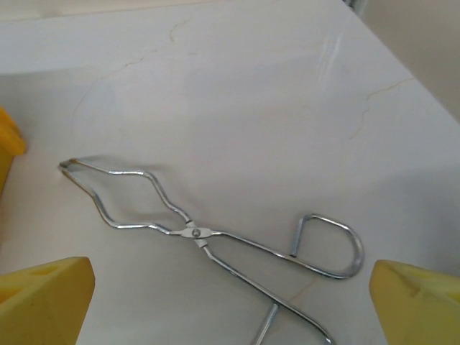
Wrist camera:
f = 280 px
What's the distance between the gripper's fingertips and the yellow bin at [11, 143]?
Around 8.2in to the yellow bin at [11, 143].
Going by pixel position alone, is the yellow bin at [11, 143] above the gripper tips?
Yes.
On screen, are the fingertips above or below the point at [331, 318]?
The fingertips appear above the point at [331, 318] in the photo.
